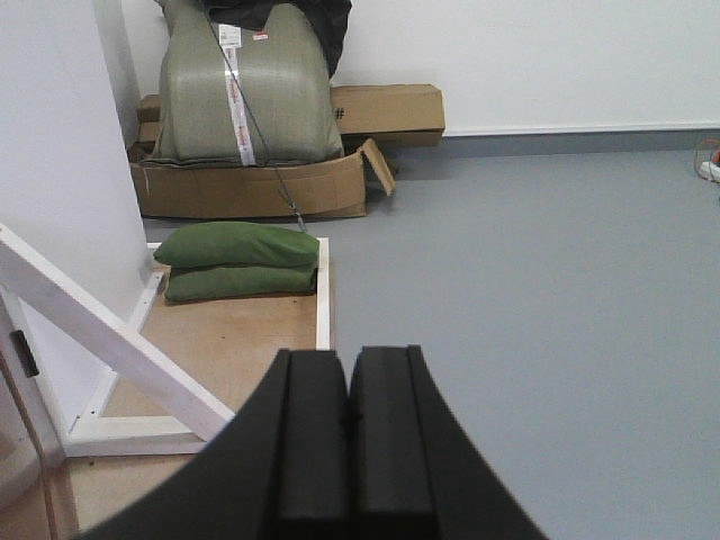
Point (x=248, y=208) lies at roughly 2.06 meters from the camera.
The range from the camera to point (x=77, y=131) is 1.25 meters.
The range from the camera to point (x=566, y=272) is 1.78 meters.
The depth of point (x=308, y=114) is 1.91 meters.
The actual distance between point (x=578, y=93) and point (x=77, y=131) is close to 2.08 meters.
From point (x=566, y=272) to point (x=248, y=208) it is 1.13 meters.
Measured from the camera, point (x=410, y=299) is 1.67 meters away.
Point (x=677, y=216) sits 2.09 meters from the camera.
